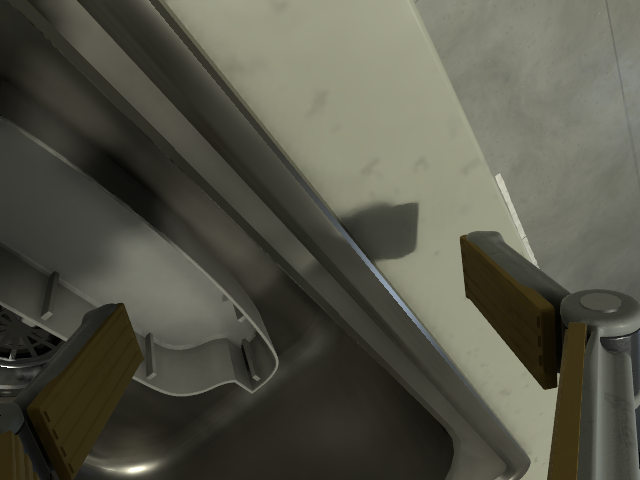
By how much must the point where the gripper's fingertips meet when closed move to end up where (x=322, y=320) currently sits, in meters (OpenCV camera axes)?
(0.010, 0.055, 0.311)

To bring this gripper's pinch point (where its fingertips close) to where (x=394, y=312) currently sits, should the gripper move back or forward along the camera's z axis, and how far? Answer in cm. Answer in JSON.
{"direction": "forward", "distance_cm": 6.0}

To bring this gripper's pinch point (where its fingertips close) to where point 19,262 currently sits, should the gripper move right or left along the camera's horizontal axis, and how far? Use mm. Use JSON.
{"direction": "left", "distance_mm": 202}

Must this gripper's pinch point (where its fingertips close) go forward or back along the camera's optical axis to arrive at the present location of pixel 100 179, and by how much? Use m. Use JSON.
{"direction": "forward", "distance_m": 0.119}

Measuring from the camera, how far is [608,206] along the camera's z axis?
1.68 metres

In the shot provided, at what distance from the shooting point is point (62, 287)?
36.5cm

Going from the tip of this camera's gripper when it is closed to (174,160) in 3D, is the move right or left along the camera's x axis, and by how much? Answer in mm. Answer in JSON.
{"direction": "left", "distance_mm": 41}

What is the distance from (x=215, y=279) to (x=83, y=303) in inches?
4.34

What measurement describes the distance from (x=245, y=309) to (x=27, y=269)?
156mm

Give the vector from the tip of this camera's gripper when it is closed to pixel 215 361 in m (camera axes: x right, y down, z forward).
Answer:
(-0.083, 0.081, 0.253)

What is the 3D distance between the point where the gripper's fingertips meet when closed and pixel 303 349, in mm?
335

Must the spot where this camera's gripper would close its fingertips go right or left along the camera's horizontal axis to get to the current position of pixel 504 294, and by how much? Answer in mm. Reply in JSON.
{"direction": "right", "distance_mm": 61}

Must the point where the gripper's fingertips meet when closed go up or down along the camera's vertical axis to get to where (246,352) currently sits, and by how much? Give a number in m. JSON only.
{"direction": "down", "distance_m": 0.078}

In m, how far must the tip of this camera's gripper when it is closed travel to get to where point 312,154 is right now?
0.06

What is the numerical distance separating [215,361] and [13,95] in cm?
25.1

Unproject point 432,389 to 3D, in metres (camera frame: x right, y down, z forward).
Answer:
(0.065, 0.087, 0.284)

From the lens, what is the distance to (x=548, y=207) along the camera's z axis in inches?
62.29

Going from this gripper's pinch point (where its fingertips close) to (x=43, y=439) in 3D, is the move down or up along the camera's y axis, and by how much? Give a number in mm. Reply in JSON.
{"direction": "down", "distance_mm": 27}

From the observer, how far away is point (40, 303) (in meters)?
0.33

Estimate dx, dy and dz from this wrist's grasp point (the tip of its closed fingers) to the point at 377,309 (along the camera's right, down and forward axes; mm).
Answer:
(34, 8, 55)
